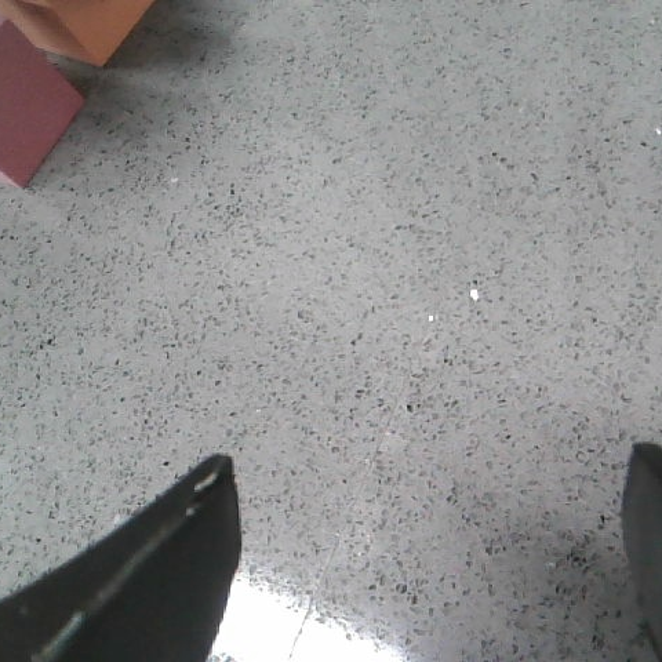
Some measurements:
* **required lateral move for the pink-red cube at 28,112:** left
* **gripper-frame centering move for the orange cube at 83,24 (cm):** 18.6 left; 8.8 up
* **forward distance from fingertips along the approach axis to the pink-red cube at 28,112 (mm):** 257
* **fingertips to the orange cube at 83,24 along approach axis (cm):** 29.0
